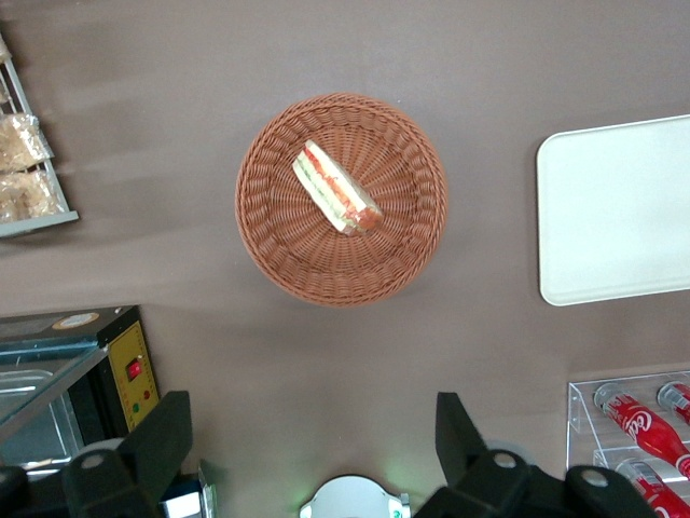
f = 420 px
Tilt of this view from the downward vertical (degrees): 14
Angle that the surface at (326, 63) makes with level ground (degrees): 0
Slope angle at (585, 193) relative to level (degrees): 0
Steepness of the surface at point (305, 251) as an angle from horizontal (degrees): 2
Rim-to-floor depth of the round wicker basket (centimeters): 4.5
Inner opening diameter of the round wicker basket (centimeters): 27.7
